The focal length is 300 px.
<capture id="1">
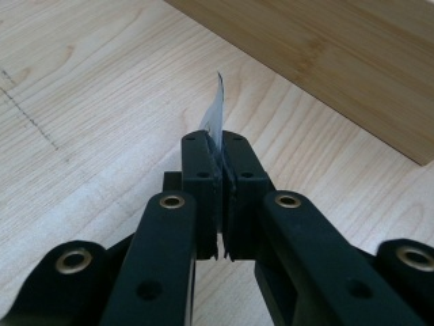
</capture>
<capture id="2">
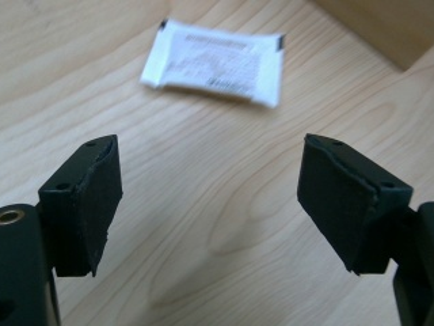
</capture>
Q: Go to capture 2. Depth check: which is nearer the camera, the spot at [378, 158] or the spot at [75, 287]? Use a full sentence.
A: Of the spot at [378, 158] and the spot at [75, 287], the shallower in depth is the spot at [75, 287].
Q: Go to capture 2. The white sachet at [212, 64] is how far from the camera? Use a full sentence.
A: Along the camera's viewing axis, the white sachet at [212, 64] is 14.8 centimetres out.
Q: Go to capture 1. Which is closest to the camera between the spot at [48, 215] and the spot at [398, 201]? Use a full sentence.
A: Comparing the spot at [48, 215] with the spot at [398, 201], the nearer to the camera is the spot at [48, 215].
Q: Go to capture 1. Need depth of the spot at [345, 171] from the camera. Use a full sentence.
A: Relative to the camera, the spot at [345, 171] sits at a depth of 17.2 centimetres.
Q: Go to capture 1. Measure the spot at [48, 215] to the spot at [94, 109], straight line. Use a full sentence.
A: The 3D distance between the spot at [48, 215] and the spot at [94, 109] comes to 6.8 centimetres.
